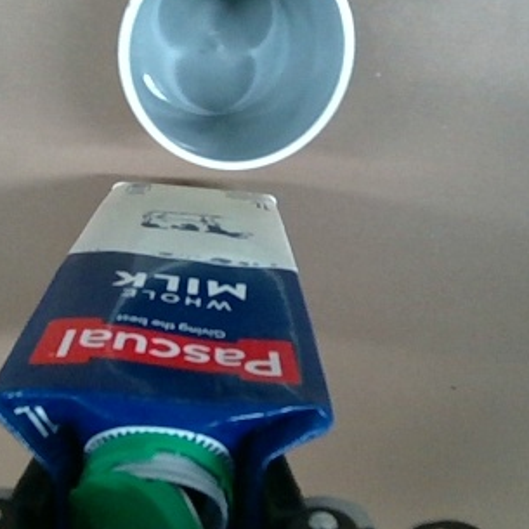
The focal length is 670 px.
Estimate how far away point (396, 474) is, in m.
0.416
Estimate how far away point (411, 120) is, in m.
0.344
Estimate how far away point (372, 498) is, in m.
0.420
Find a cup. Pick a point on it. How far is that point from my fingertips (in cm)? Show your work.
Where the fingertips would meet: pixel (164, 487), depth ≈ 16.4 cm
Cup: pixel (238, 33), depth ≈ 32.3 cm
Ahead = object depth - fingertip depth = 32.3 - 16.4 = 15.9 cm
Right of the fingertips ≈ 2.6 cm
Down from the fingertips ≈ -15.8 cm
Straight-line distance = sqrt(ahead^2 + right^2 + down^2) = sqrt(15.9^2 + 2.6^2 + (-15.8)^2) = 22.6 cm
